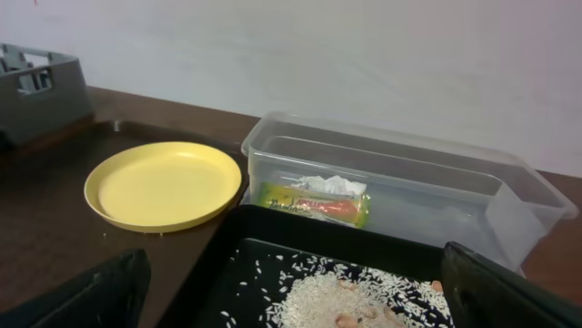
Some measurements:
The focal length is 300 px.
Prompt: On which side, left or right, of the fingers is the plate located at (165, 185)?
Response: left

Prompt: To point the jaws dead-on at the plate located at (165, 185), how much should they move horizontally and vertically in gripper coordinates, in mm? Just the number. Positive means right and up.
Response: (-165, -117)

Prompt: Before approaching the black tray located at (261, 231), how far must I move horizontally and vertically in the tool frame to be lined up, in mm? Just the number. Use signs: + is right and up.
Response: (-31, -131)

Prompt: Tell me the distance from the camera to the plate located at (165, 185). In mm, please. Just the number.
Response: 389

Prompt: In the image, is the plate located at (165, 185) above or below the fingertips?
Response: above

